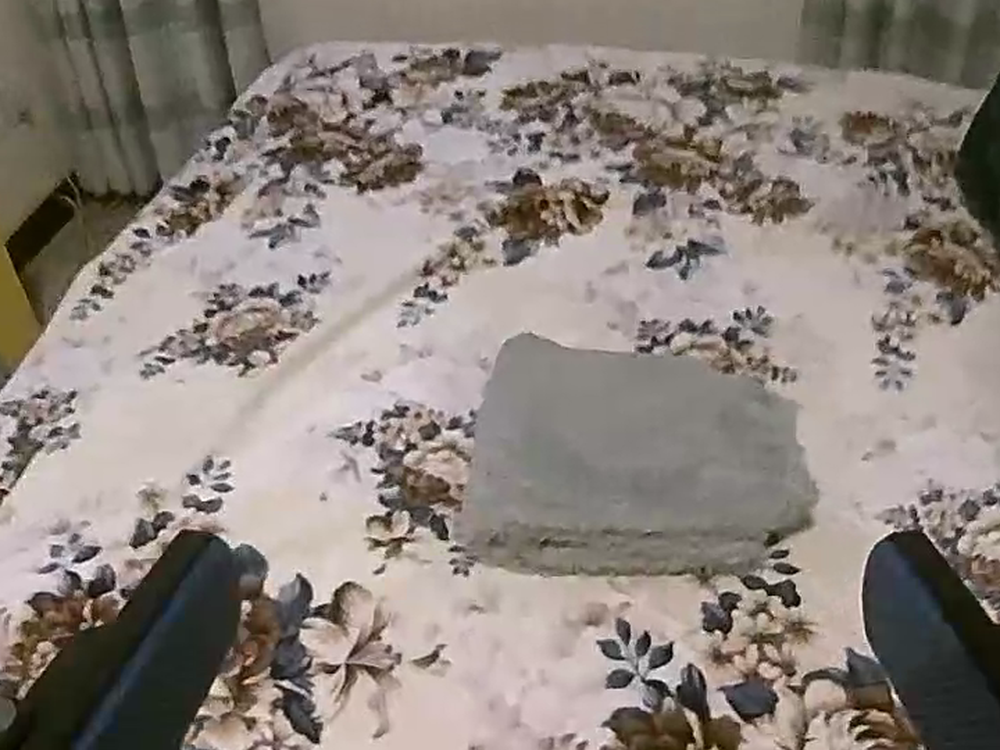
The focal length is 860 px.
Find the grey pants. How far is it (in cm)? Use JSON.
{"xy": [635, 461], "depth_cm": 81.6}
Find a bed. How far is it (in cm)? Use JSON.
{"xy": [403, 746], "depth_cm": 58.9}
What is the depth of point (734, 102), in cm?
138.2
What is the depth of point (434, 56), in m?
1.558
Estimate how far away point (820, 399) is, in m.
0.880
